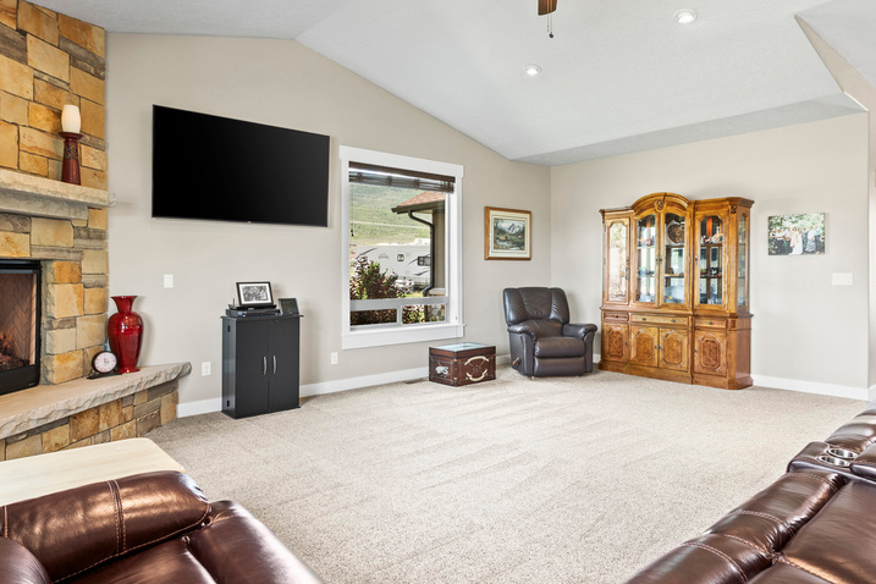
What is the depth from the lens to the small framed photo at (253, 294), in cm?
473.0
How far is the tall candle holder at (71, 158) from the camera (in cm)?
373.2
